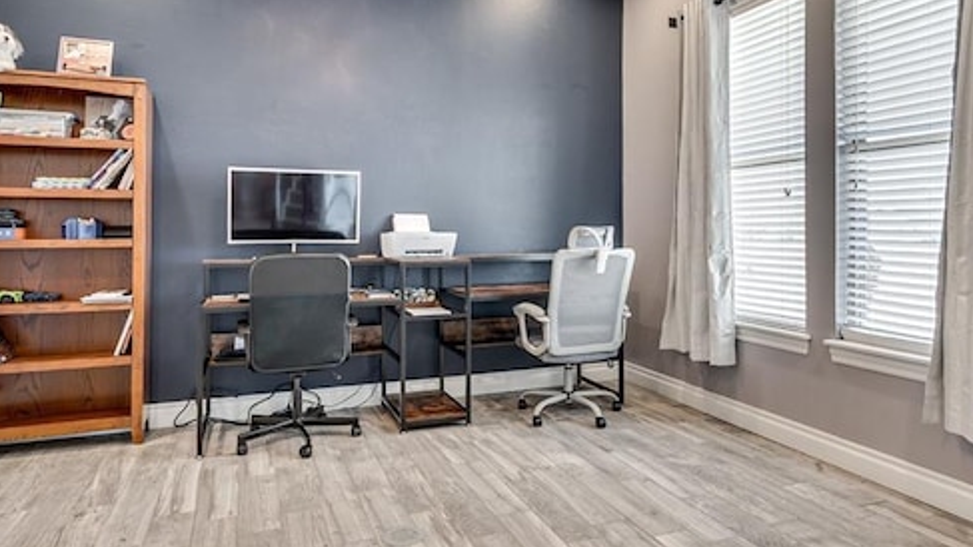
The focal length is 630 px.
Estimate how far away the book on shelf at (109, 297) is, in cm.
325.1
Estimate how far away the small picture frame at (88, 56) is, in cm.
329.5
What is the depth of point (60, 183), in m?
3.258
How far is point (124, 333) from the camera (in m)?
3.279
